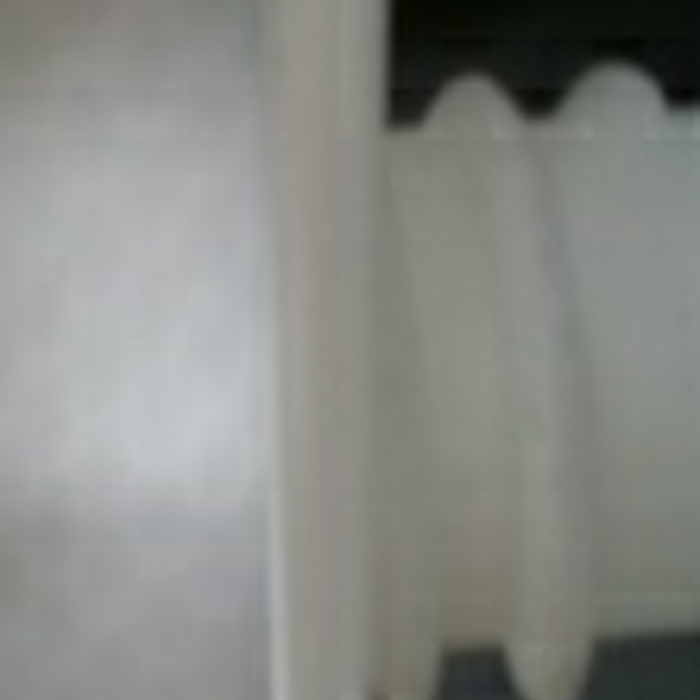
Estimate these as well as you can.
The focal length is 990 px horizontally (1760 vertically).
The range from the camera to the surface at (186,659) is 107 mm.
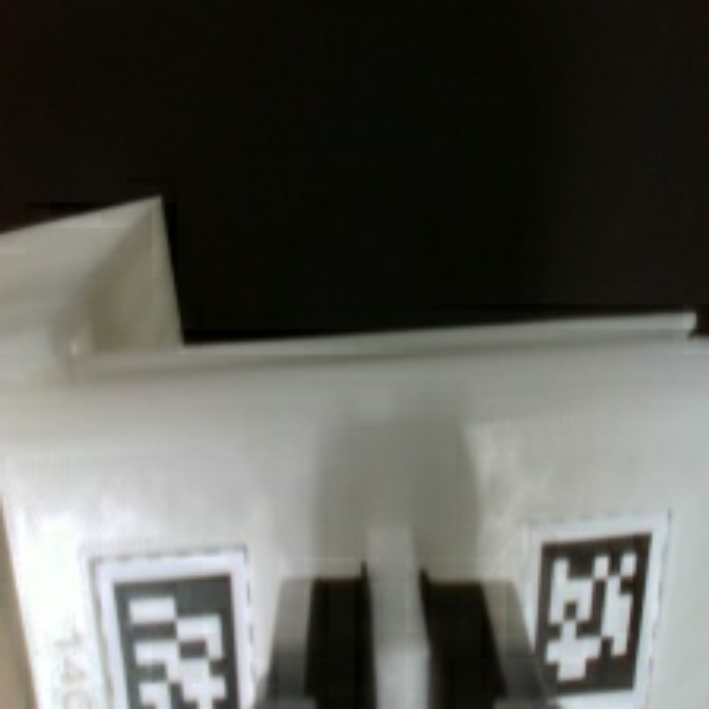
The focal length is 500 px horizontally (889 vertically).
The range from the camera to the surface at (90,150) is 126 mm.
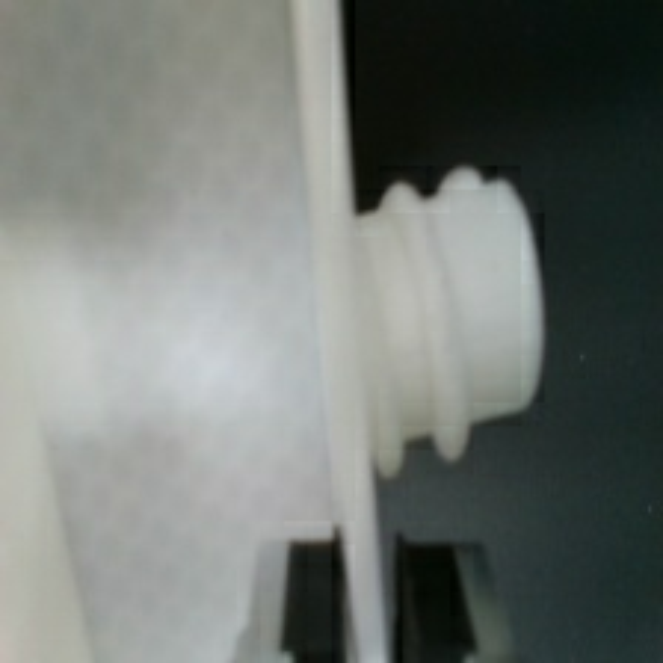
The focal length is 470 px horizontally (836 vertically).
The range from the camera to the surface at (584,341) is 112 mm.
